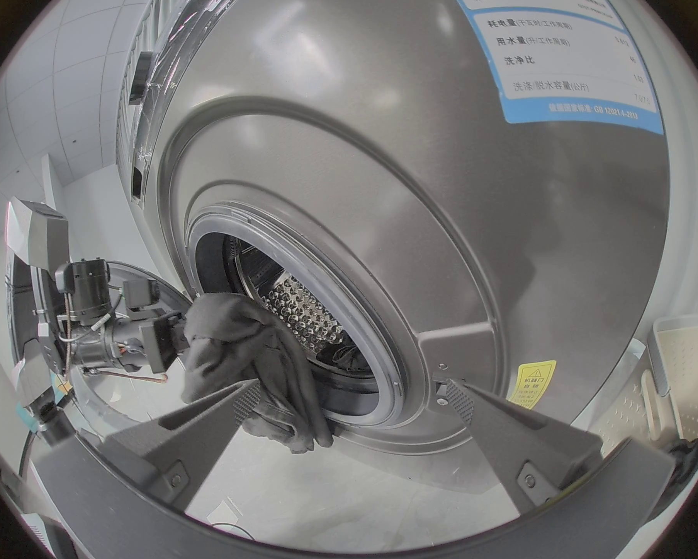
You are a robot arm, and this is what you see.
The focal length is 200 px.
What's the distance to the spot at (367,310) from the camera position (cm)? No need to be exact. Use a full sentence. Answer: Measured from the camera, the spot at (367,310) is 12 centimeters away.
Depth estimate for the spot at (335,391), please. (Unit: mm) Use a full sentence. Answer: Relative to the camera, the spot at (335,391) sits at a depth of 312 millimeters.
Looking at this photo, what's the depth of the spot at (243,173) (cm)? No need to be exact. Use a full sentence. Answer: Measured from the camera, the spot at (243,173) is 11 centimeters away.
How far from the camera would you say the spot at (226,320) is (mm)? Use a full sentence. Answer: The spot at (226,320) has a depth from the camera of 203 millimeters.
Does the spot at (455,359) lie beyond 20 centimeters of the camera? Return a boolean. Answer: False
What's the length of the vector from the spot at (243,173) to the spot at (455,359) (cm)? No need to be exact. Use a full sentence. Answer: The real-world distance between the spot at (243,173) and the spot at (455,359) is approximately 17 centimeters.
